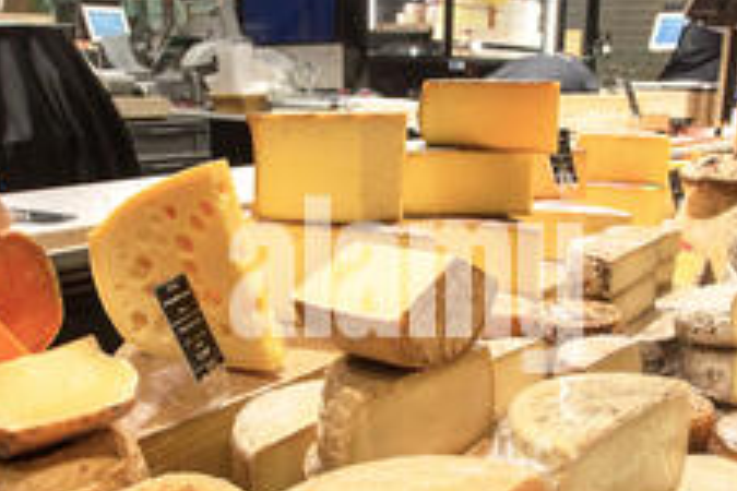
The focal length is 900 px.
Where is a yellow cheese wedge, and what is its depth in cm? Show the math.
Location: (194, 253)
Endpoints: (129, 201), (273, 368)
Apparent size = √((273 − 129)² + (368 − 201)²) = 221 px
Real size ≈ 21.2 cm
Depth = focal length × real size / apparent size = 900 × 21.2 / 221 = 86.3 cm
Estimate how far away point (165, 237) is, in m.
0.85
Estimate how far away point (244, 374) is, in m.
0.92
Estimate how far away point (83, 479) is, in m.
0.68
